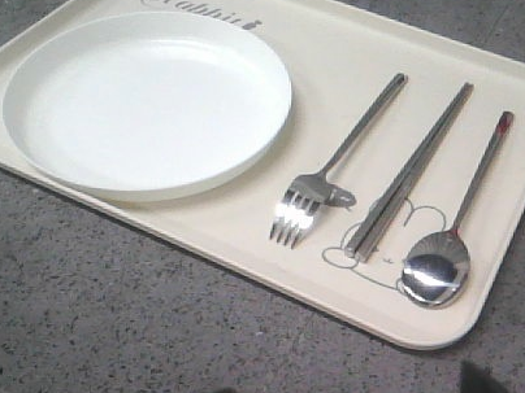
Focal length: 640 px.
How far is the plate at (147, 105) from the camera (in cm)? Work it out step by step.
Actual span: about 18.2 cm
Edges: (3, 106), (289, 106)
Span in the image = 289 - 3 = 286 px
Depth = focal length * actual span / span in the image = 640 * 18.2 / 286 = 40.7 cm
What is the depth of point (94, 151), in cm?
41.0
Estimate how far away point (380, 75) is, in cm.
48.0
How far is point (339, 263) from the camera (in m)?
0.371
